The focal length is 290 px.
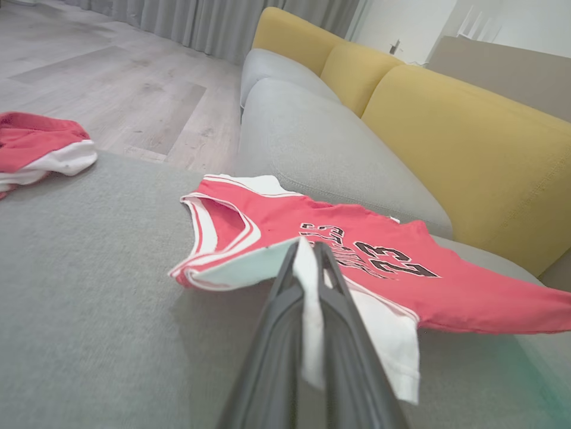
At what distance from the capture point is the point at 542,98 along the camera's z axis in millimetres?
964

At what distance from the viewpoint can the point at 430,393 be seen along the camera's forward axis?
23.9 cm

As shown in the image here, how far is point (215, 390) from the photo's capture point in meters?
0.19

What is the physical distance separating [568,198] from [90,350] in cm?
92.2

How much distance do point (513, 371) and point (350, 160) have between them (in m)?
0.57

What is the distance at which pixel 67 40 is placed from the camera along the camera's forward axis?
197.4cm

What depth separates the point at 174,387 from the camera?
18.7 centimetres

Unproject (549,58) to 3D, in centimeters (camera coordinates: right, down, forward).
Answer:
(96.2, -57.6, 97.1)

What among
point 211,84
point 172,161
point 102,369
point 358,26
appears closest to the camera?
point 102,369

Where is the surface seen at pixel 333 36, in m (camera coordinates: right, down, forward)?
(0.425, -1.570, 2.580)

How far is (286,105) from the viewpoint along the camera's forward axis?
1036mm

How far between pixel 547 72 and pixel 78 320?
1.46m

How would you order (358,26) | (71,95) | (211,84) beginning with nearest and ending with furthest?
(71,95)
(211,84)
(358,26)

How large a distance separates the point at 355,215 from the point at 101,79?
175.8cm

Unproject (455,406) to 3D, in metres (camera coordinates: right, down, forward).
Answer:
(0.152, 0.172, 0.237)

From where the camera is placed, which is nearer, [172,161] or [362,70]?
[172,161]

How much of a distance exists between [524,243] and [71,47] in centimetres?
252.9

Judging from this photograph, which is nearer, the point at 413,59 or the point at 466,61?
the point at 466,61

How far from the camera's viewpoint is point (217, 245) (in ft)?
0.95

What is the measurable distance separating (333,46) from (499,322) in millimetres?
2715

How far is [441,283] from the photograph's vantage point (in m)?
0.30

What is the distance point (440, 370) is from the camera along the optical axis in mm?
261

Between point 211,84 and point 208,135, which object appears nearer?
point 208,135
